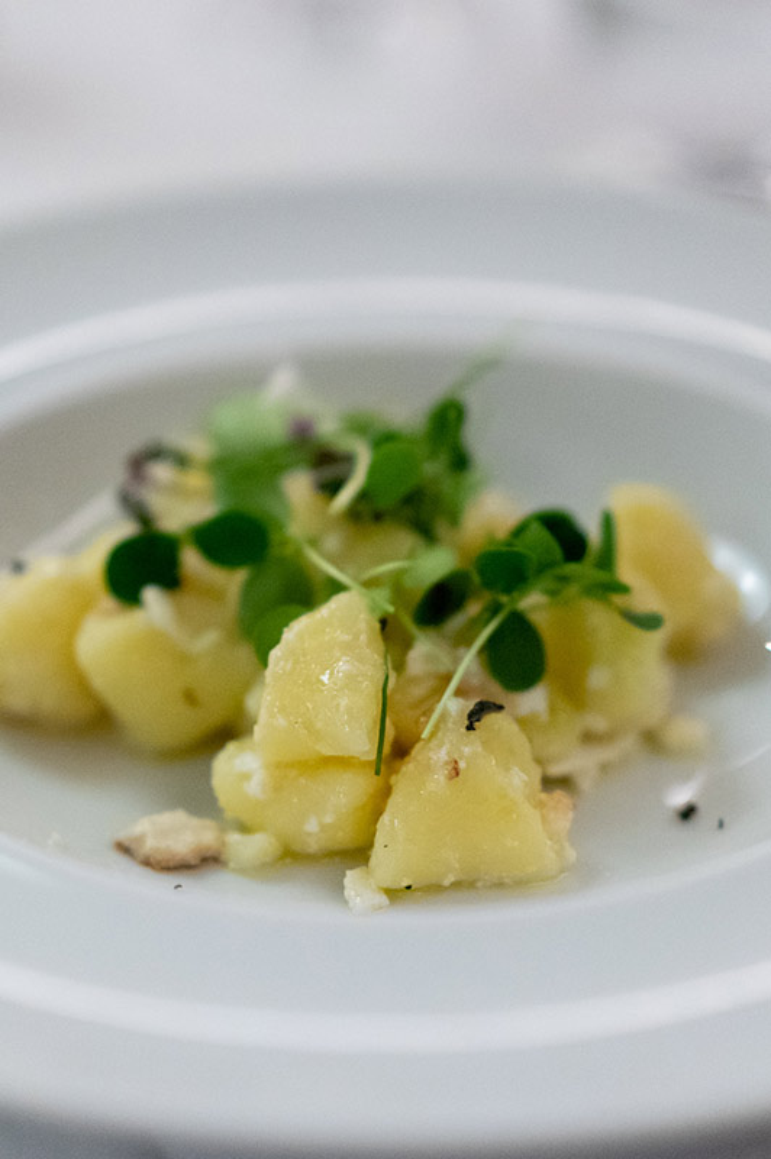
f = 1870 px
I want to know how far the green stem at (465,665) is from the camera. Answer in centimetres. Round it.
about 27 cm

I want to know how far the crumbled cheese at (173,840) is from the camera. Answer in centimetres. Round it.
about 26 cm

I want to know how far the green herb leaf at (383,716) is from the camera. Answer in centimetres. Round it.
about 25 cm

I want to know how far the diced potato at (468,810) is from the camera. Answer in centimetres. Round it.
about 25 cm

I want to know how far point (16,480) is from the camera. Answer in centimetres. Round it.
about 33 cm

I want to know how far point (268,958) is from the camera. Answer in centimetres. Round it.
about 23 cm

